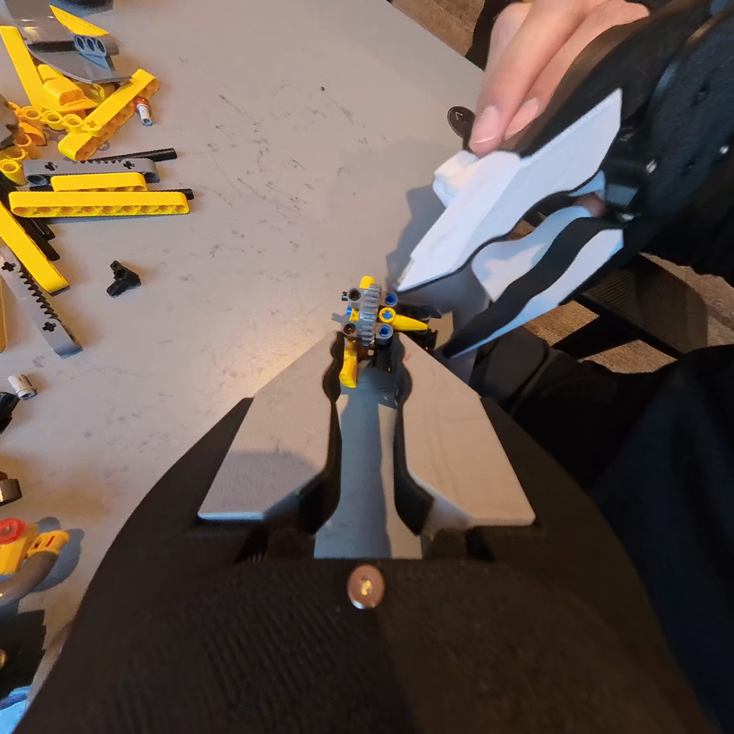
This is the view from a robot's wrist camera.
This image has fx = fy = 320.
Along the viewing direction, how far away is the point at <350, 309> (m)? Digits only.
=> 0.146
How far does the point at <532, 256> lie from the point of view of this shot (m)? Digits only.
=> 0.172
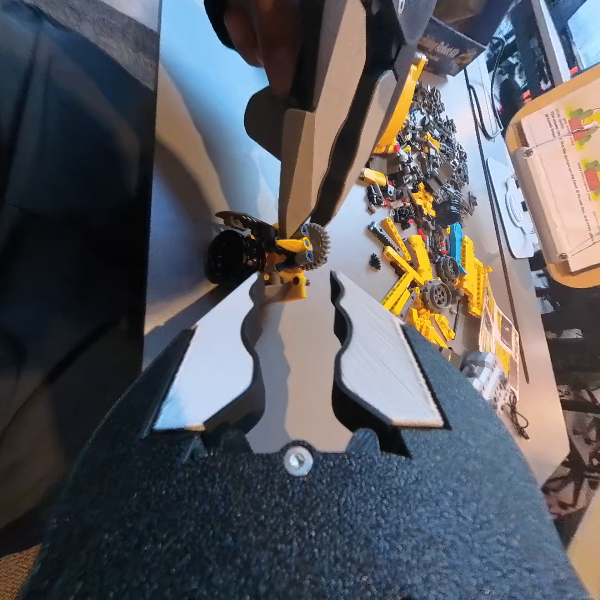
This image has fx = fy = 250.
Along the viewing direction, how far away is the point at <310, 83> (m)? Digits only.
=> 0.101
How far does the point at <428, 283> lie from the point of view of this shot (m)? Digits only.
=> 0.285
